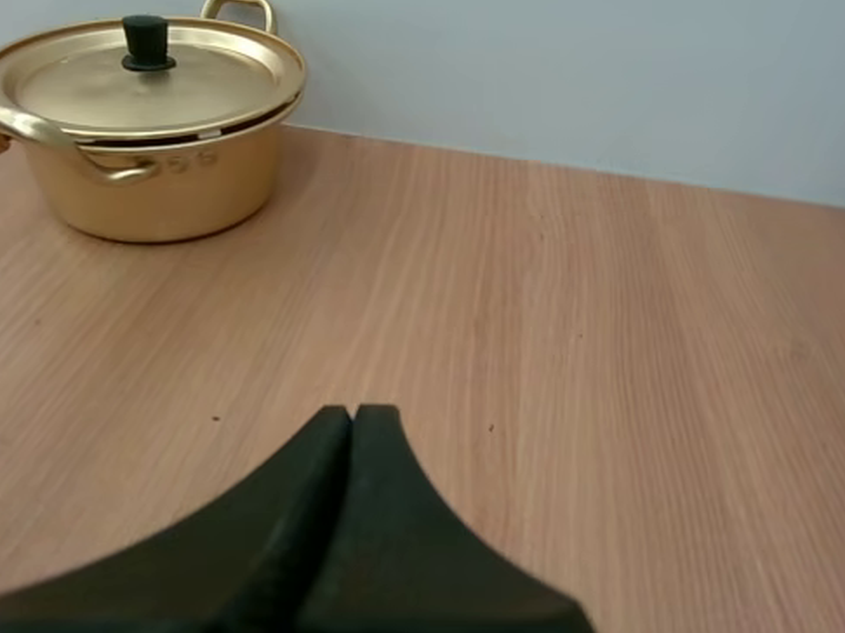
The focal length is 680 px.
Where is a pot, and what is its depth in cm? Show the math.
Pixel: (143, 164)
Edges: (25, 157), (303, 92)
Span in pixels = √((303 − 25)² + (157 − 92)²) = 285 px
Physical span ≈ 13.9 cm
Depth = focal length × physical span / span in pixels = 680 × 13.9 / 285 = 33.2 cm
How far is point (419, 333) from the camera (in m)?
0.326
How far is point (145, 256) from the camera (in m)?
0.353
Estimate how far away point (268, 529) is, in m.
0.069
